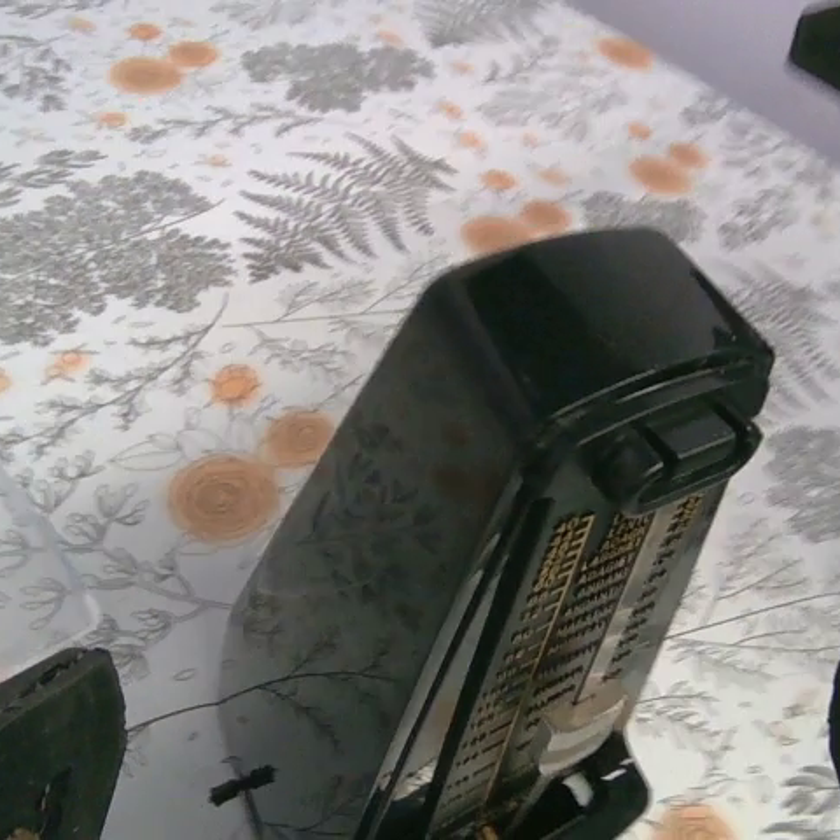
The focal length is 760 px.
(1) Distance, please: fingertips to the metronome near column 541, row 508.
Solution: 0.03 meters
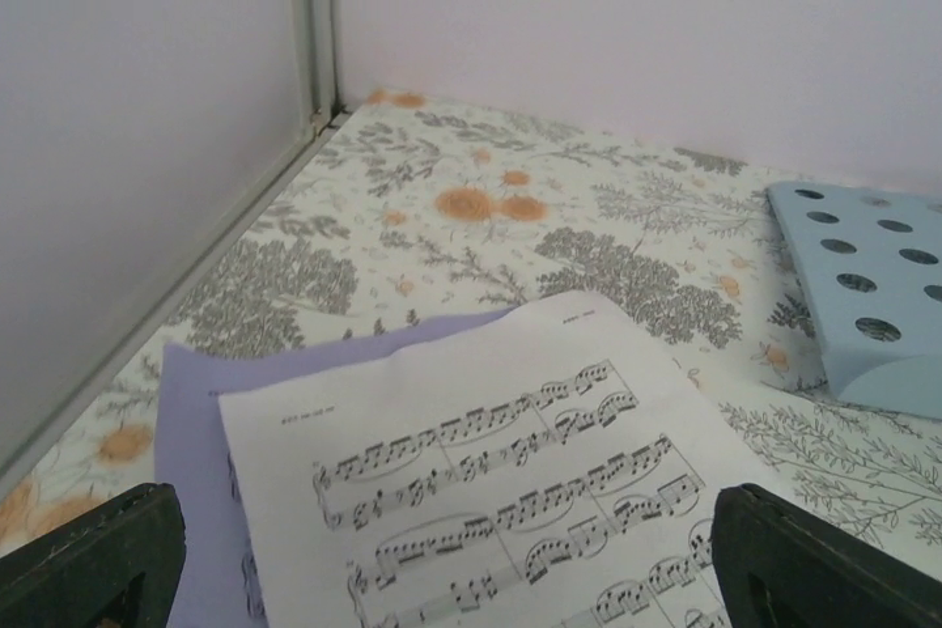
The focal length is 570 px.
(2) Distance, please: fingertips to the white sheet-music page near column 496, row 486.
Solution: 0.16 meters
